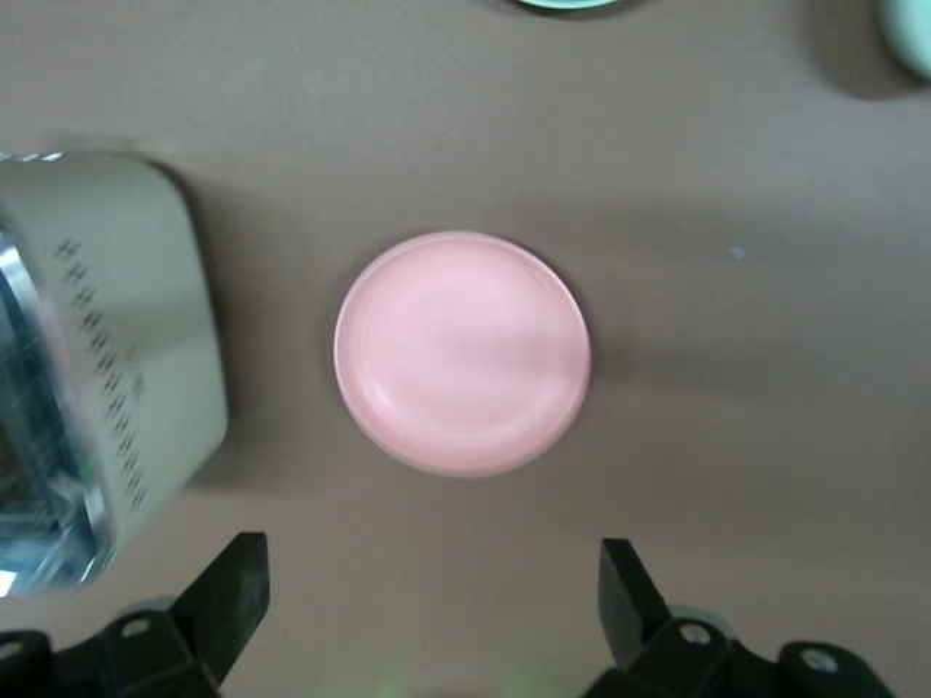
Measured side to side, is the pale pink plate larger than 10 cm? (Y/N) Answer: Y.
